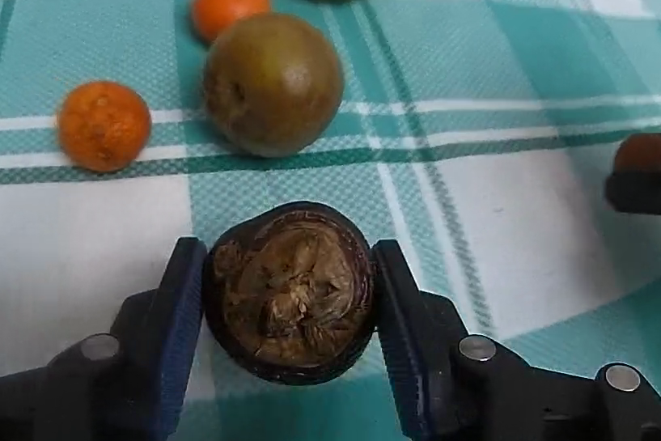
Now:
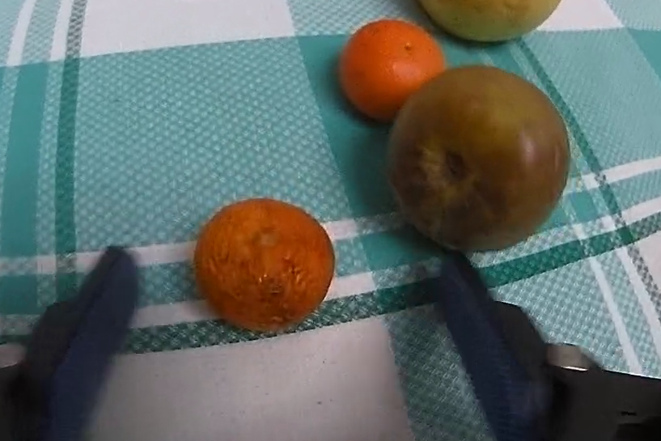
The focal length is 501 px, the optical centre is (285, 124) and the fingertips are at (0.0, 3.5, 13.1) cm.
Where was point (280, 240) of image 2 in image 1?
[109, 103]
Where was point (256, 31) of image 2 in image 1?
out of view
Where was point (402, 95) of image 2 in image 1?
[223, 30]
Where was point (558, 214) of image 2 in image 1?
[350, 127]
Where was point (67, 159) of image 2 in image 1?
out of view
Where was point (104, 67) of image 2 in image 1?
[31, 2]
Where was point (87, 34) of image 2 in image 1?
out of view
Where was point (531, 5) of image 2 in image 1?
out of view
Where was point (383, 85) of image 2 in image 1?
[218, 21]
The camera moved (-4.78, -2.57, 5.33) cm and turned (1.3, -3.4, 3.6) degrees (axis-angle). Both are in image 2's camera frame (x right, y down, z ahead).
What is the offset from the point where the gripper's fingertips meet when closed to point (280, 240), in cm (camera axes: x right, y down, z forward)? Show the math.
Same point in image 1: (109, 103)
Lens distortion: too large to triangulate
Estimated depth ≈ 10.7 cm
Right of the camera = (x − centre x) × depth / focal length = (280 − 285) × 10.7 / 501 = -0.1 cm
Down from the camera = (y − centre y) × depth / focal length = (240 − 124) × 10.7 / 501 = 2.5 cm
Offset = (right, down, depth) − fingertips = (-0.1, 2.5, 10.7) − (0.0, 3.5, 13.1) = (-0.1, -1.0, -2.4) cm
Between the fingers? maybe
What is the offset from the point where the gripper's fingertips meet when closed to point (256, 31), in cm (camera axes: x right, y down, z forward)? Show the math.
Same point in image 1: out of view, so can't triangulate
Estimated depth ≈ 17.8 cm
Right of the camera = (x − centre x) × depth / focal length = (256 − 285) × 17.8 / 501 = -1.0 cm
Down from the camera = (y − centre y) × depth / focal length = (31 − 124) × 17.8 / 501 = -3.3 cm
Offset = (right, down, depth) − fingertips = (-1.0, -3.3, 17.8) − (0.0, 3.5, 13.1) = (-1.0, -6.8, 4.7) cm
Between the fingers? no
